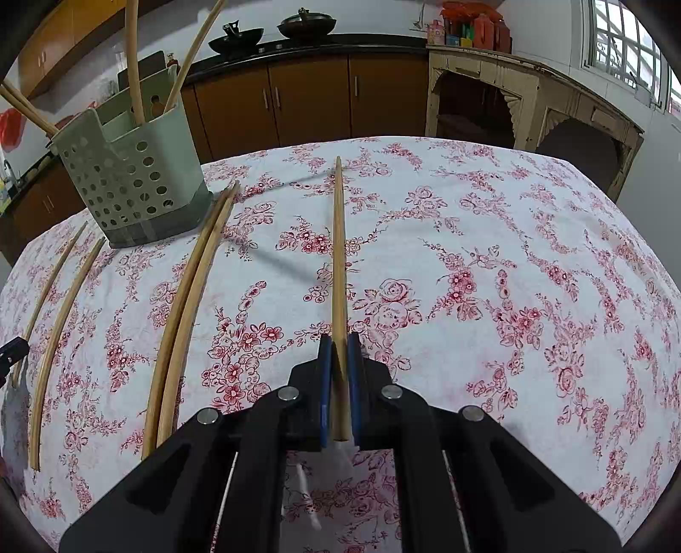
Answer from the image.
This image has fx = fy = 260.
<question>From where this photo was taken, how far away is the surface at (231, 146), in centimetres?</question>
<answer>117.9</answer>
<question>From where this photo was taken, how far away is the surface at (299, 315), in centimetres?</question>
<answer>14.5</answer>
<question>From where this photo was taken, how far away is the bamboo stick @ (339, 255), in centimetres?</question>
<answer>16.8</answer>
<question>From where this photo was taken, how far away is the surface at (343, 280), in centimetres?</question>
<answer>15.6</answer>
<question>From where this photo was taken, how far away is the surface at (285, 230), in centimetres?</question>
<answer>19.5</answer>
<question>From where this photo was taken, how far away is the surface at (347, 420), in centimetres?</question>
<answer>10.5</answer>
